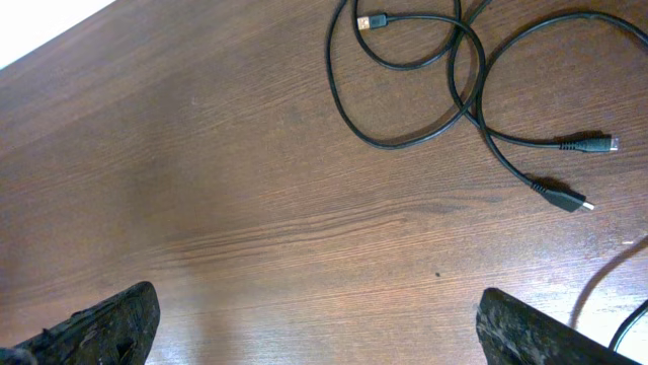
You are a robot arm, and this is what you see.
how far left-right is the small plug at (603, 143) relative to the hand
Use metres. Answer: 0.263 m to the right
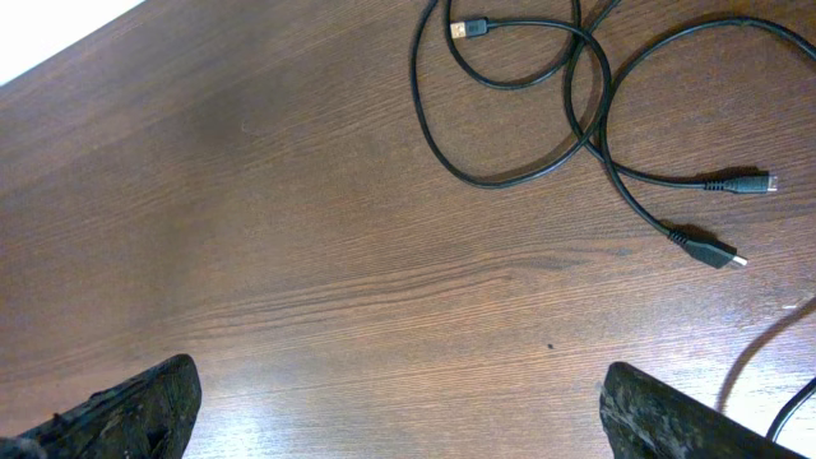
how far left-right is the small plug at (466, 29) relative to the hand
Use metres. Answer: 0.053 m to the right
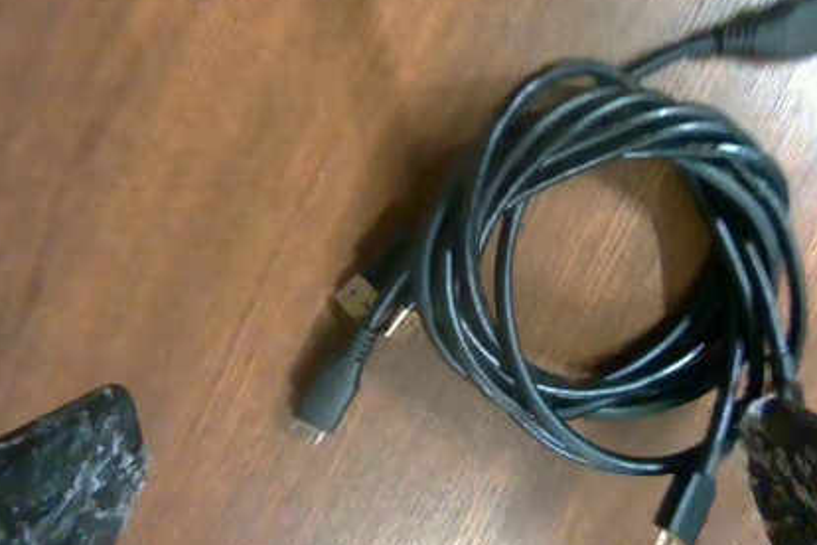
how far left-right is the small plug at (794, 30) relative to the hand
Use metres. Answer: 0.112 m to the right
